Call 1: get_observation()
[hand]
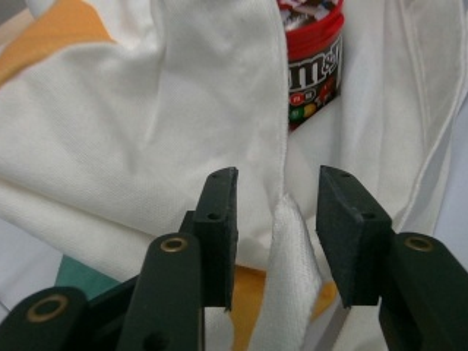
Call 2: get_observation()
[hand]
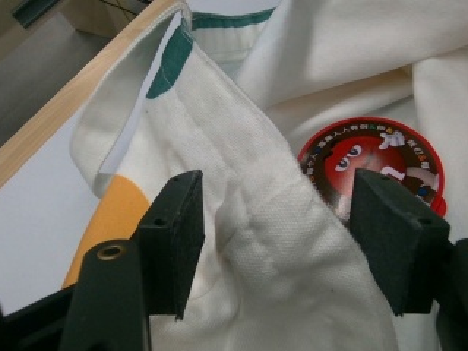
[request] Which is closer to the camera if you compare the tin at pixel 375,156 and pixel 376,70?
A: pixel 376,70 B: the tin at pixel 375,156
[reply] B
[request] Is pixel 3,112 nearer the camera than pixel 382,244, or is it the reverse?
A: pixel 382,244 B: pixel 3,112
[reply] A
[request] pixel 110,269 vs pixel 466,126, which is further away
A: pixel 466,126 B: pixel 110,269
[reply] A
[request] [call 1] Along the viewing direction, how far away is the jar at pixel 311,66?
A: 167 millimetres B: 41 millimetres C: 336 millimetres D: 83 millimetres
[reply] A
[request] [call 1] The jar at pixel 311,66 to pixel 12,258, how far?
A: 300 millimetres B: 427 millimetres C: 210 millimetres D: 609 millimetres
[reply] C
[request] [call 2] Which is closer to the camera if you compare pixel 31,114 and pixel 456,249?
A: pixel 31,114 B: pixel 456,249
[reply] B
